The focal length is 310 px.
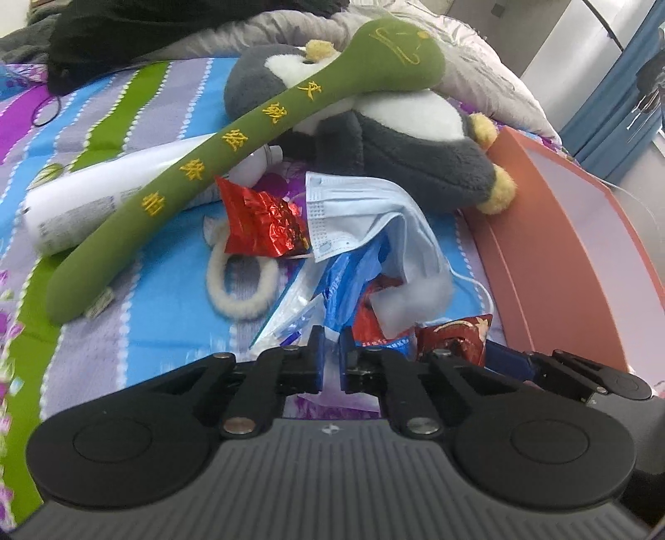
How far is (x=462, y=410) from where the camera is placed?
0.218ft

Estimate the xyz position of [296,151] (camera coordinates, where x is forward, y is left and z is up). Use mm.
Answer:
(285, 34, 105)

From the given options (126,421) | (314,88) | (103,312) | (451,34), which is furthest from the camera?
(451,34)

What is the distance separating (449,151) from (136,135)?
318mm

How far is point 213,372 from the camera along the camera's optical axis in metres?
0.082

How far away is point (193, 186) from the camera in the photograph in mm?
199

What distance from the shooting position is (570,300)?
210mm

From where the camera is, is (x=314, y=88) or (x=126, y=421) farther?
(x=314, y=88)

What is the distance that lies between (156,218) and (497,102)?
686 mm

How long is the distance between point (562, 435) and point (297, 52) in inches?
13.71

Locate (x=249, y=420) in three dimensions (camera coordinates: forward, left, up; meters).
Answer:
(0.061, 0.018, -0.036)

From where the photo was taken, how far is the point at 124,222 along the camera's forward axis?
178 mm

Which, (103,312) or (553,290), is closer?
(103,312)

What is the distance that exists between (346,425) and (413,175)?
0.246 meters

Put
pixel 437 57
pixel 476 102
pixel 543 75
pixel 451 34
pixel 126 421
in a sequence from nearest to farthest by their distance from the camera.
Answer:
pixel 126 421 < pixel 437 57 < pixel 476 102 < pixel 451 34 < pixel 543 75

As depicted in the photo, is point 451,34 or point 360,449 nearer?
point 360,449

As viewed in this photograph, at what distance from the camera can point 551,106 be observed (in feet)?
5.195

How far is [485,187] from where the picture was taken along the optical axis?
0.888 ft

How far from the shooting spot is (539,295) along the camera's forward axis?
0.246 meters

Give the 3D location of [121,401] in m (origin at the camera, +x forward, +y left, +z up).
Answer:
(0.059, 0.053, -0.035)

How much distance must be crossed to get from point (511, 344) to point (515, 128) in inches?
22.61

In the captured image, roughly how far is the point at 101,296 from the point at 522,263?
374 mm

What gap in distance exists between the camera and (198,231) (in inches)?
9.48
